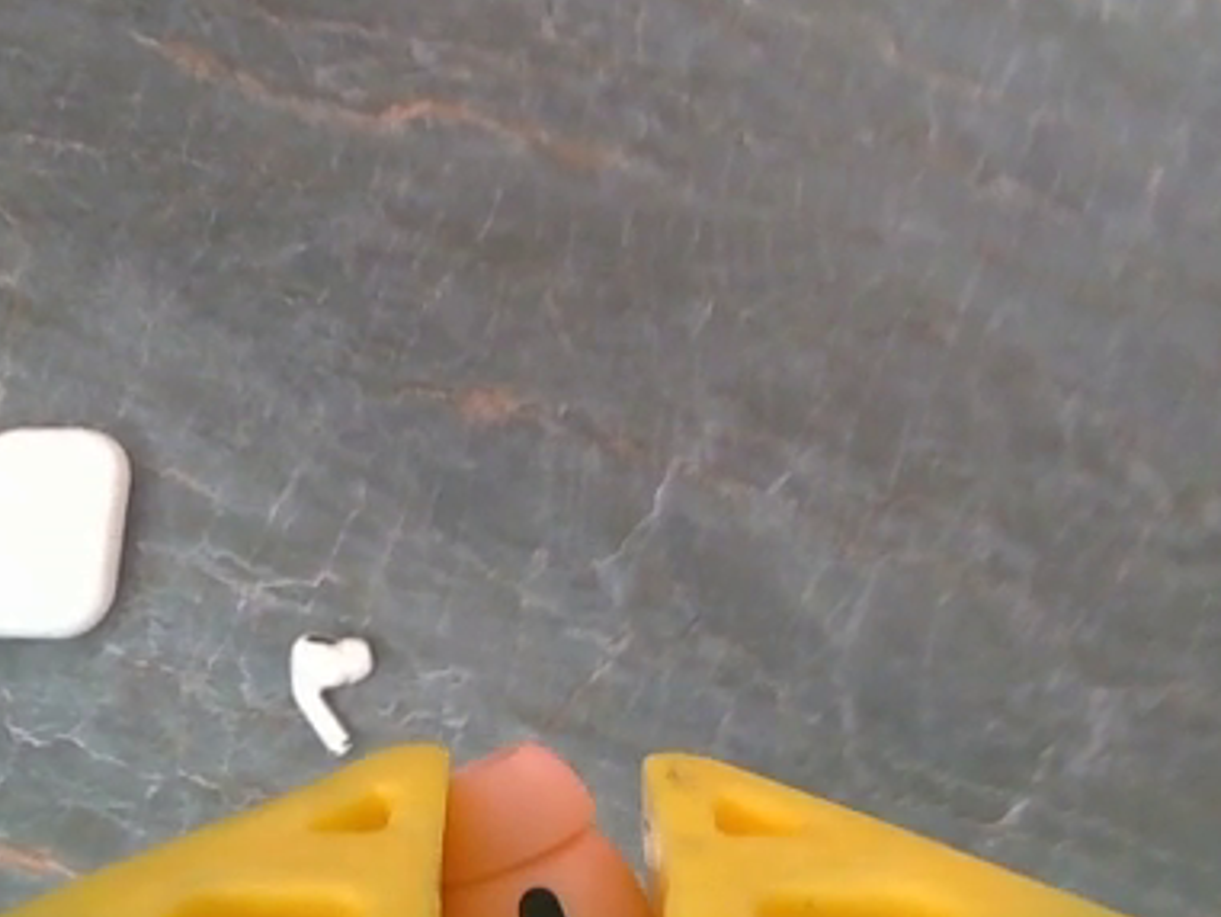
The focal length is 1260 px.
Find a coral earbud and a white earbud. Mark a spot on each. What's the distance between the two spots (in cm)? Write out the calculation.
Coral earbud: pixel (549, 912), depth ≈ 8.5 cm
White earbud: pixel (322, 662), depth ≈ 34.5 cm
Difference across the image ≈ 8.2 cm
Depth difference = 34.5 - 8.5 = 26.0 cm
Total distance = sqrt(difference across the image^2 + depth difference^2) = sqrt(8.2^2 + 26.0^2) = 27.3 cm
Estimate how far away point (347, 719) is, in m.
0.350
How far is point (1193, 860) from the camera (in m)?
0.360
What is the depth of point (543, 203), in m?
0.431
